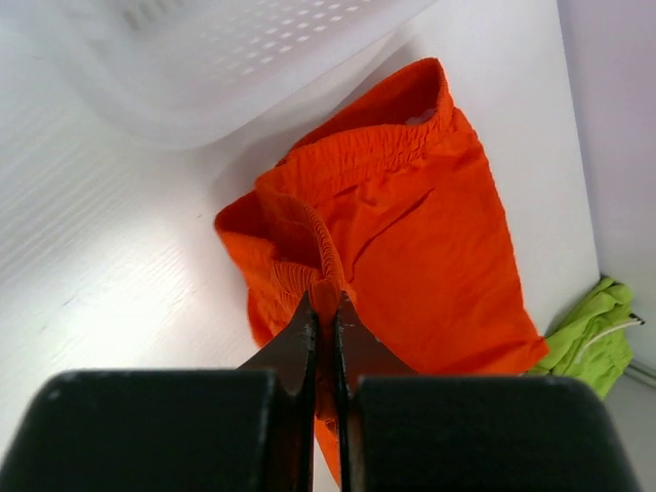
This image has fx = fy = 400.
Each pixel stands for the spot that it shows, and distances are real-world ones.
Query: How far is the spot at (x=497, y=252) to the spot at (x=135, y=218)? Use a full sentence.
Result: The real-world distance between the spot at (x=497, y=252) and the spot at (x=135, y=218) is approximately 37.9 cm.
Query: Which of these two is further from the camera: the spot at (x=616, y=311), the spot at (x=391, y=177)? Use a full sentence.
Result: Of the spot at (x=616, y=311) and the spot at (x=391, y=177), the one farther from the camera is the spot at (x=616, y=311).
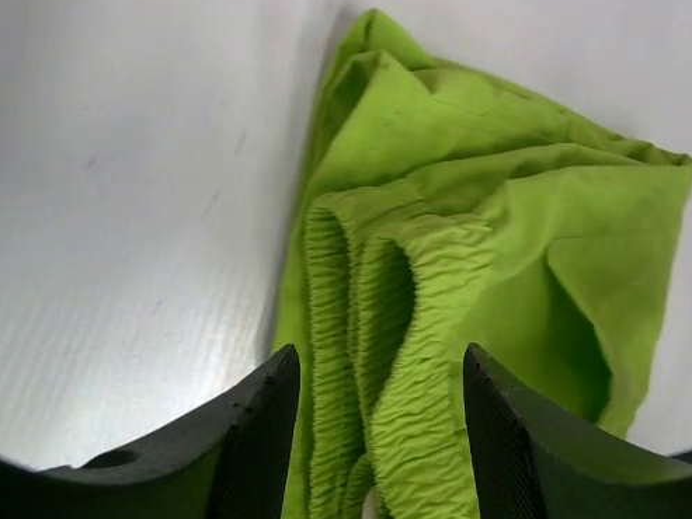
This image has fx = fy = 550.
Query: How far is the spot at (x=47, y=313) to the spot at (x=367, y=86)? Use a full sentence.
Result: The real-world distance between the spot at (x=47, y=313) and the spot at (x=367, y=86) is approximately 14.4 cm.
Query: Which of these two is further from the camera: the spot at (x=647, y=407), the spot at (x=421, y=400)? Use a full sentence.
Result: Of the spot at (x=647, y=407) and the spot at (x=421, y=400), the one farther from the camera is the spot at (x=647, y=407).
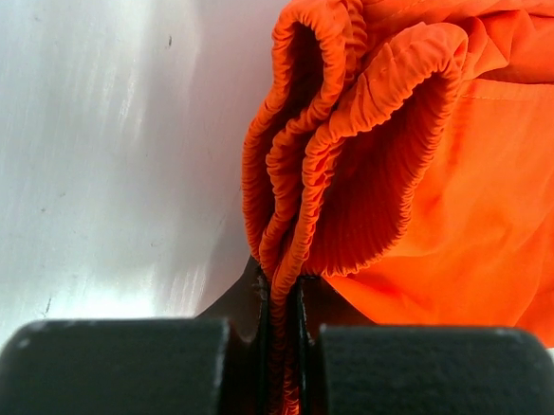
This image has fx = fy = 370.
Query: How far is the spot at (x=221, y=15) to the spot at (x=510, y=159)? Use a full sentence.
Result: The real-world distance between the spot at (x=221, y=15) and the spot at (x=510, y=159) is approximately 13.5 cm.
Query: Which of these two is further from the camera: the spot at (x=221, y=15), the spot at (x=510, y=159)? Use a full sentence.
Result: Of the spot at (x=221, y=15) and the spot at (x=510, y=159), the one farther from the camera is the spot at (x=510, y=159).
